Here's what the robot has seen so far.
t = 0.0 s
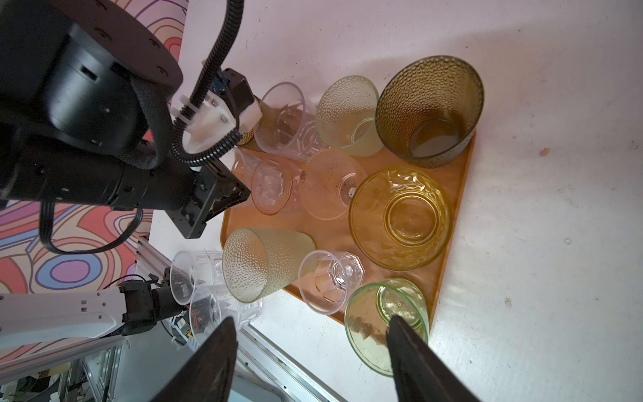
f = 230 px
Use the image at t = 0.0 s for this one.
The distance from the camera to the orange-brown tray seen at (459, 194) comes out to 23.9 cm.
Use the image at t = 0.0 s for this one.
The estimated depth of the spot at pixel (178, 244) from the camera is 57.0 cm.
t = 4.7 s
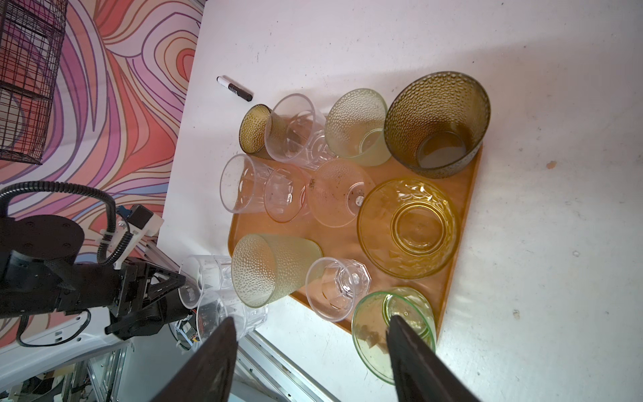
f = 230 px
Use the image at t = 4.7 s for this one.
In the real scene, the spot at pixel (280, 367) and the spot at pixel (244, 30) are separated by 66.3 cm, point to point.
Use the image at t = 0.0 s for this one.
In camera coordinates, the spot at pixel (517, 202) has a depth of 21.6 cm.
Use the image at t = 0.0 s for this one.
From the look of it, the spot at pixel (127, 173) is 16.8 cm from the camera.
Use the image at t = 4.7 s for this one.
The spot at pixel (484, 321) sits 22.6 cm from the camera.
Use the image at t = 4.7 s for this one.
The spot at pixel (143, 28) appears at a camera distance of 61.4 cm.
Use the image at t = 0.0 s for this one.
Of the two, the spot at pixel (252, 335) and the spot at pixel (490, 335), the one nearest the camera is the spot at pixel (490, 335).
